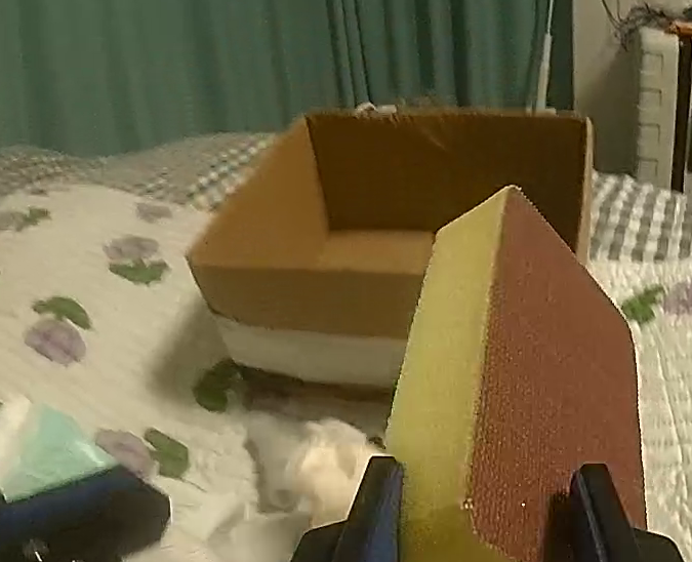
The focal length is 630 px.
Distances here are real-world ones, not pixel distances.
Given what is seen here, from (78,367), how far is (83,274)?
0.10 m

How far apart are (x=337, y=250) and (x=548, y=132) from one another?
194 millimetres

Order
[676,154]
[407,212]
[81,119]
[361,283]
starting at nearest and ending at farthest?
[361,283], [407,212], [81,119], [676,154]

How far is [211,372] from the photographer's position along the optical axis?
1.453 feet

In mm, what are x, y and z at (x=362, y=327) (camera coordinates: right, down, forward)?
(9, 25, 345)

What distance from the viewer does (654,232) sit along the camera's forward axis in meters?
0.47

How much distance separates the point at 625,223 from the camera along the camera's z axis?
484mm

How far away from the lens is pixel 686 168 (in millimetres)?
1628

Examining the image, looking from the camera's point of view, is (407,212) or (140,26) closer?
(407,212)

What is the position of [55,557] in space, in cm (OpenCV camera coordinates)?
(-7.4, 6.4, 13.3)

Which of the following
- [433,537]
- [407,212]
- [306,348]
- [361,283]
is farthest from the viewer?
[407,212]

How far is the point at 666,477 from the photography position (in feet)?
0.97

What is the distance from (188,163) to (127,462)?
424mm

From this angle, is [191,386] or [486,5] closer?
[191,386]

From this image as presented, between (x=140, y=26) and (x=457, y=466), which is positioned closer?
(x=457, y=466)

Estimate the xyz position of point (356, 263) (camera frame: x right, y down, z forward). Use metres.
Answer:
(0.008, -0.014, 0.507)

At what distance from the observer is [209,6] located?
1694 millimetres

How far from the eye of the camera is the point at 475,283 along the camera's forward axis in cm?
14.2

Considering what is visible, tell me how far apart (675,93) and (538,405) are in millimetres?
1734

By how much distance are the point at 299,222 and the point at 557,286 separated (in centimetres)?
35.1

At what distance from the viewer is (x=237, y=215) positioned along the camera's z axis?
1.345ft

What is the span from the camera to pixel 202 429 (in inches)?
16.05

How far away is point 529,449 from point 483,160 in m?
0.37
